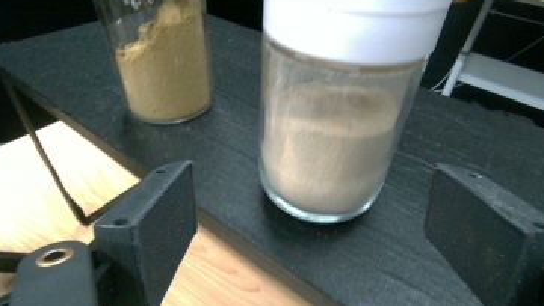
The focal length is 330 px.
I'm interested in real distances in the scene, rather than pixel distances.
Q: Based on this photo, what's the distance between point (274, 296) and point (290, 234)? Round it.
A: About 8 in
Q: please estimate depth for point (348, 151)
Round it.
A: About 5 in
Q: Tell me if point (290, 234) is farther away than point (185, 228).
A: Yes
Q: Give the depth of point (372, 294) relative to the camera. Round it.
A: About 5 in
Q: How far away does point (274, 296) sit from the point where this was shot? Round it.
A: About 12 in
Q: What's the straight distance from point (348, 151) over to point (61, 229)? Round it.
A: About 14 in
